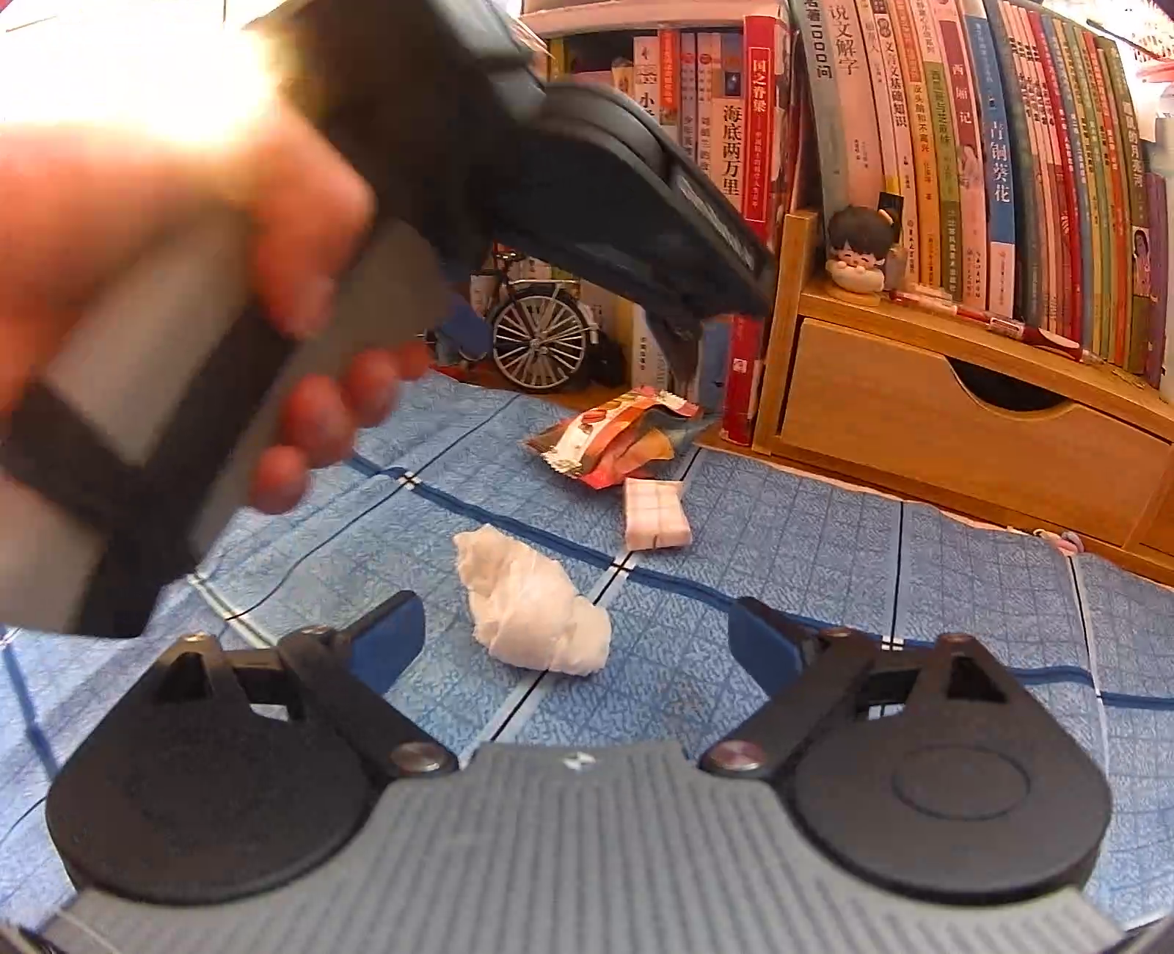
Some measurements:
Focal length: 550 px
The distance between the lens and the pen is 22.8 cm.
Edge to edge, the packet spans 2.6 cm.
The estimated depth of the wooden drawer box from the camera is 23.1 cm.
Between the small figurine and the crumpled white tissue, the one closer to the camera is the crumpled white tissue.
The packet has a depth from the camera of 22.5 cm.
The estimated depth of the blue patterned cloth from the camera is 21.6 cm.
